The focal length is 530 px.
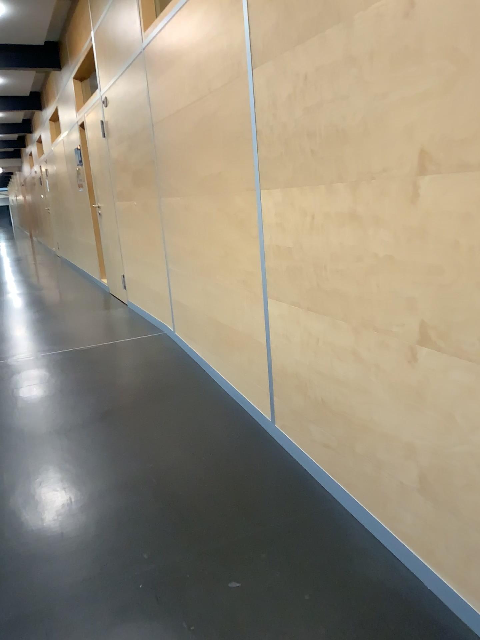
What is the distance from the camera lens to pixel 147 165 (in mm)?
4090

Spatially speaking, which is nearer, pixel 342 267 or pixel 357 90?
pixel 357 90

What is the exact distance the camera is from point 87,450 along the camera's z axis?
2.63 m

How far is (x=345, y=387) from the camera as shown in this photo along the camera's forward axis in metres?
2.03

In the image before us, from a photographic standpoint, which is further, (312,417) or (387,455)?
(312,417)

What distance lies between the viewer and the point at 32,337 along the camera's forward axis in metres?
4.38

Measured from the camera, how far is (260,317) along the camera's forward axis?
264cm

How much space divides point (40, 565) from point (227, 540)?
2.20 feet

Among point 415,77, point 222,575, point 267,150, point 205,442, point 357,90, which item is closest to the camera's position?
point 415,77

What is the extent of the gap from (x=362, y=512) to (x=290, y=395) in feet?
2.05

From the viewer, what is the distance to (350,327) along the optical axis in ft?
6.36

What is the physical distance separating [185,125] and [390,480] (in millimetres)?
2333

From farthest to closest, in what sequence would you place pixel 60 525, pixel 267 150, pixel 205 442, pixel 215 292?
pixel 215 292 → pixel 205 442 → pixel 267 150 → pixel 60 525

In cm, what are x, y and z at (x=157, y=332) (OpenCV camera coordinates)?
(-69, 16, 447)

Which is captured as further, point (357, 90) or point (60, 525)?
point (60, 525)

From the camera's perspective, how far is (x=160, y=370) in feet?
11.8

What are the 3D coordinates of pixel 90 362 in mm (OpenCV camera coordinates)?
(-1062, 353, 3785)

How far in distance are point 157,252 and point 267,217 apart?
6.52 ft

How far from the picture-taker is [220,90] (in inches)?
105

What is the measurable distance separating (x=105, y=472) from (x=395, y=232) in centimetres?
167

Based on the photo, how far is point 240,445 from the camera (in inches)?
103

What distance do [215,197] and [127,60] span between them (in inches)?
78.7

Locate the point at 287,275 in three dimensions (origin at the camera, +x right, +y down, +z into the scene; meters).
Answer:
(0.21, -0.17, 2.32)
